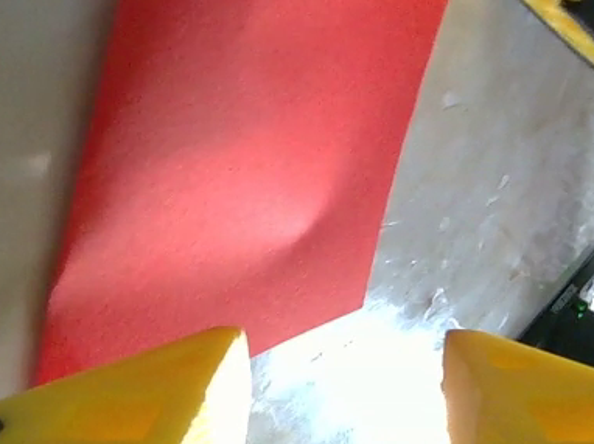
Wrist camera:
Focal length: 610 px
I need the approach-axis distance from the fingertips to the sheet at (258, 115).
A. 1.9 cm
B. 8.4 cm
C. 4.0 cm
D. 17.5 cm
C. 4.0 cm
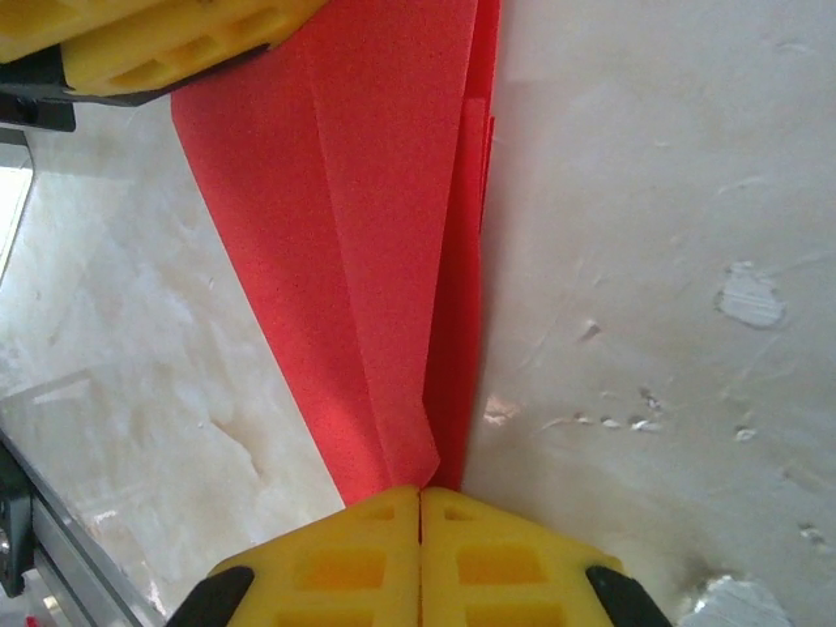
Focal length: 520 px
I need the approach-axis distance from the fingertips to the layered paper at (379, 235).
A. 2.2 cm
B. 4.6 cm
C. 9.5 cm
A. 2.2 cm
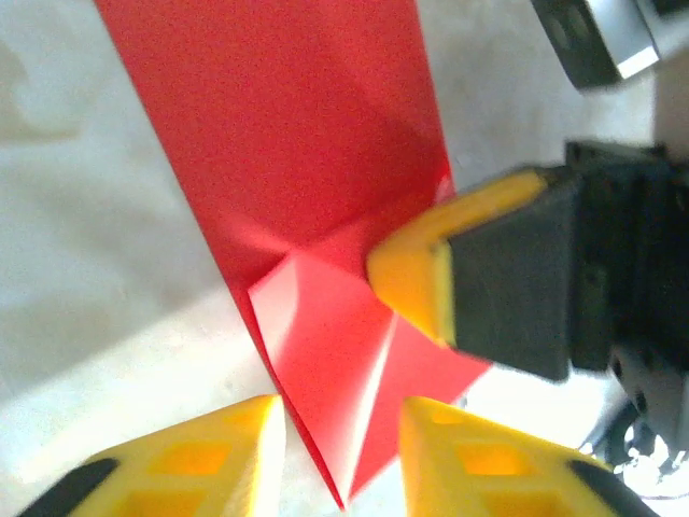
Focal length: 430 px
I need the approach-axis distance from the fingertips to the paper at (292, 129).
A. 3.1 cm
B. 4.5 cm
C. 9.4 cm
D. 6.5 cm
D. 6.5 cm
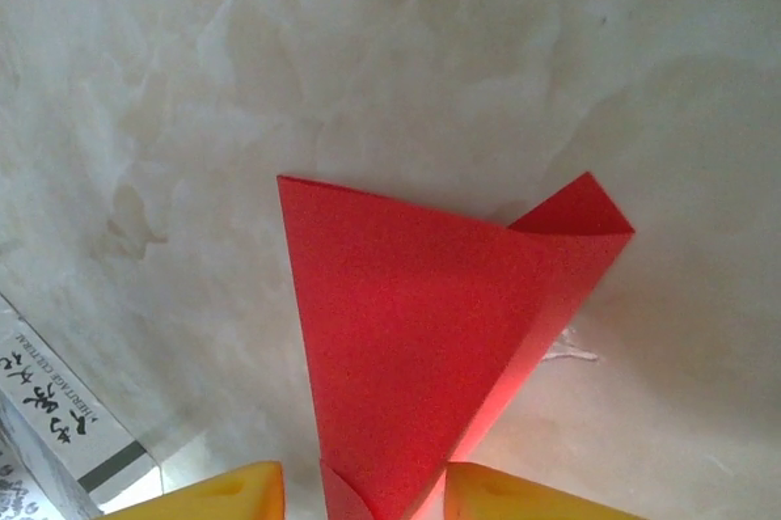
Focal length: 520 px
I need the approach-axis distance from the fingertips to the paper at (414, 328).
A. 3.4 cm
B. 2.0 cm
A. 3.4 cm
